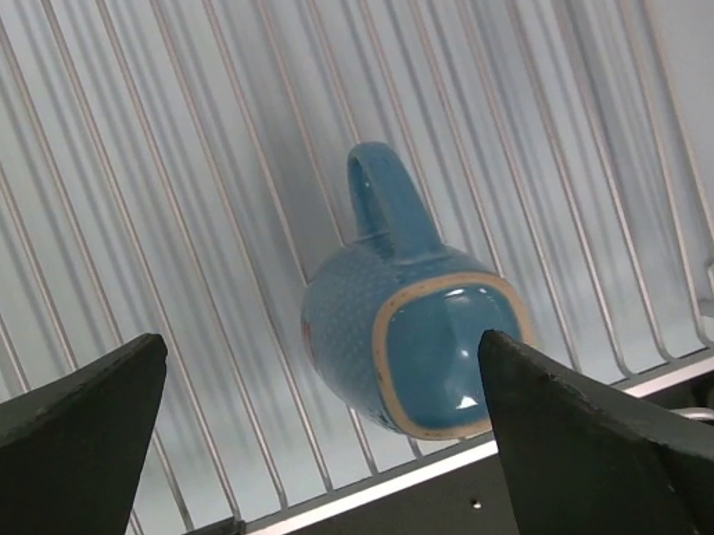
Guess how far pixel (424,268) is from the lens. Around 17.1 cm.
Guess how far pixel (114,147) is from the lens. Around 28.8 cm.
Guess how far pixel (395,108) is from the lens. Around 31.1 cm.
